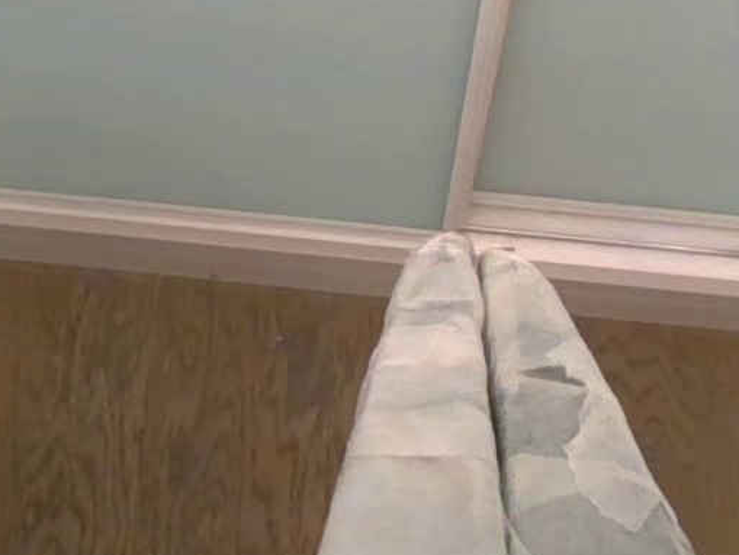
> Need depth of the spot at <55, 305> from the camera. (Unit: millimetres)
roughly 764 mm
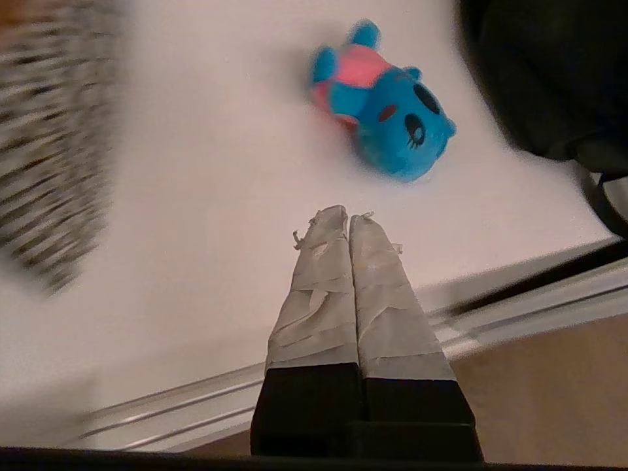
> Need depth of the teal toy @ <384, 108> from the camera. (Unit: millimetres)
roughly 406 mm
